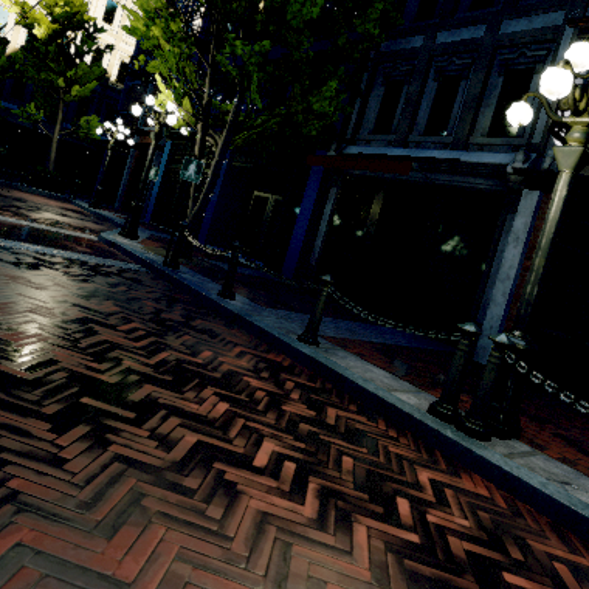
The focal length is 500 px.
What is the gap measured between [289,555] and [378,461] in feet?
4.61

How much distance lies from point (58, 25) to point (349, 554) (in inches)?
884

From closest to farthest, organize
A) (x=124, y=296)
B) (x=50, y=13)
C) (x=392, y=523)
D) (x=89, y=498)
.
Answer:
(x=89, y=498)
(x=392, y=523)
(x=124, y=296)
(x=50, y=13)

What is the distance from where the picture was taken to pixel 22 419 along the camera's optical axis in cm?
273

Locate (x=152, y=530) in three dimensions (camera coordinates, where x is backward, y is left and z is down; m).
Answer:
(-2.16, 0.58, 0.96)

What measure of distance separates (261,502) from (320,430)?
1.24m

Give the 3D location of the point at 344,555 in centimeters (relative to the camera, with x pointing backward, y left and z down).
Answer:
(-236, -23, 117)

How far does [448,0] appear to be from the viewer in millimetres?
10824

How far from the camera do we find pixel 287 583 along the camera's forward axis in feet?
6.83

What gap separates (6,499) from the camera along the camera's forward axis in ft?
6.90

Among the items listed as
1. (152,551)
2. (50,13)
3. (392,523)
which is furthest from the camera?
(50,13)

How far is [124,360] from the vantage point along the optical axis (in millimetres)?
4052

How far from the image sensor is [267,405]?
13.0 ft

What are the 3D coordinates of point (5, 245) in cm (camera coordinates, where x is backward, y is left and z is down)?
(-734, 421, -75)

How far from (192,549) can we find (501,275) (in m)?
7.64

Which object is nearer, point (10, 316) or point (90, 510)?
point (90, 510)

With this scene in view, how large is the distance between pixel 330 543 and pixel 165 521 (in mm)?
769

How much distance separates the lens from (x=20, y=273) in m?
5.96

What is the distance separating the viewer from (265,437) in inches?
133

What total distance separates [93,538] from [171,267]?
23.6 ft

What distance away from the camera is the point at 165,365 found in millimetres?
4222

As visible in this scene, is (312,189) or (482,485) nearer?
(482,485)

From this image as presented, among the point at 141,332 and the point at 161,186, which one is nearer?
the point at 141,332
